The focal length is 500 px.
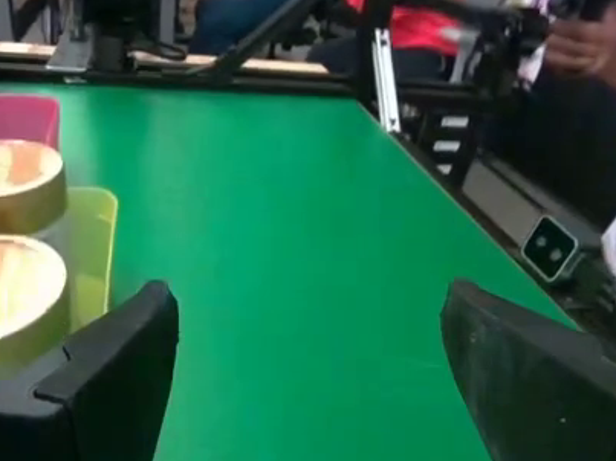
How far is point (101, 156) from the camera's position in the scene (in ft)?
1.79

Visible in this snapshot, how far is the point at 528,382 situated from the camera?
0.262ft

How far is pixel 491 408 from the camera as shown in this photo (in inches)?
3.55

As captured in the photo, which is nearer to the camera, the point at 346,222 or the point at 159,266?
the point at 159,266

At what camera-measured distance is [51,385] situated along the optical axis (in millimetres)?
59

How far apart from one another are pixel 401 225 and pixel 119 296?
30.1 cm

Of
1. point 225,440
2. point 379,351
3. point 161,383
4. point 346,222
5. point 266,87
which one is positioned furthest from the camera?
point 266,87

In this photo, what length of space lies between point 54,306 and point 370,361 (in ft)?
0.79

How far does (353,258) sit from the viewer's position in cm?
47.1

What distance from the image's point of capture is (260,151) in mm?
630

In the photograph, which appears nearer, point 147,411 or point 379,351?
point 147,411

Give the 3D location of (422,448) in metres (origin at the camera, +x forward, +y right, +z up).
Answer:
(0.313, 0.069, -0.134)

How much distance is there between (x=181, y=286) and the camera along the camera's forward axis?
0.39 metres

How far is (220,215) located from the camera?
1.606 feet

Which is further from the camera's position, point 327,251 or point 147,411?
point 327,251

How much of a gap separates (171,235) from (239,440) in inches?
8.44

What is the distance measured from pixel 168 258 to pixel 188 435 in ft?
0.56

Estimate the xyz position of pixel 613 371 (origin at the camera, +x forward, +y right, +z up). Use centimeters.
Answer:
(6.9, 4.0, -1.9)

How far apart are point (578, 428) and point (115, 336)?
0.220ft

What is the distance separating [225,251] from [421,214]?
0.24 m

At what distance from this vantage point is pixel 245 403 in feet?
1.03

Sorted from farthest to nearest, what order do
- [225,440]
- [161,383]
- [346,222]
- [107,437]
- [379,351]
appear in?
[346,222], [379,351], [225,440], [161,383], [107,437]

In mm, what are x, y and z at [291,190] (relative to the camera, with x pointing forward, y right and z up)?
(560, -20, 46)
